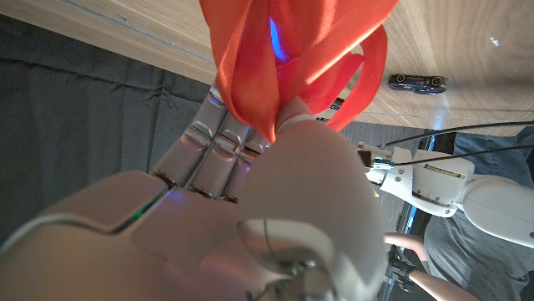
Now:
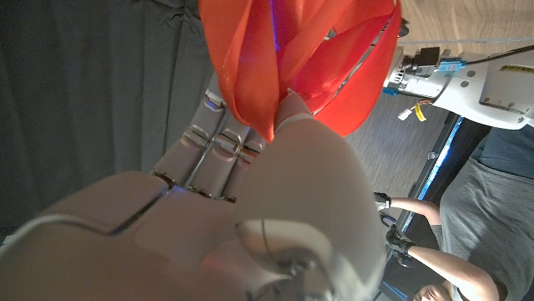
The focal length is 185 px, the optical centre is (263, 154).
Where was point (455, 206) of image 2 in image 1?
[436, 243]
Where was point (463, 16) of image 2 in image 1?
[394, 104]
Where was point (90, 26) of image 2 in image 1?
[69, 116]
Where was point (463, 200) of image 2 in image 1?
[442, 237]
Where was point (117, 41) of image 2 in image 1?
[95, 125]
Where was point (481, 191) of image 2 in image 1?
[456, 228]
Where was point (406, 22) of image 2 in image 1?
hidden
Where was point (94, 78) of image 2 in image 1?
[70, 160]
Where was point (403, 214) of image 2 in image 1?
[395, 246]
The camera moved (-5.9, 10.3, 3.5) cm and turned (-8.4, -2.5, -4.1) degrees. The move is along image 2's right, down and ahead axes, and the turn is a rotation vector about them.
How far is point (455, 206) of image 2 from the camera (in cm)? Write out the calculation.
Same point in image 1: (436, 243)
Lens distortion: small, but non-square pixels can throw off triangulation
Depth ≈ 92.2 cm
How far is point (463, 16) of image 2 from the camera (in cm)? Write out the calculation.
Same point in image 1: (394, 104)
Lens distortion: small, but non-square pixels can throw off triangulation
Depth ≈ 36.3 cm
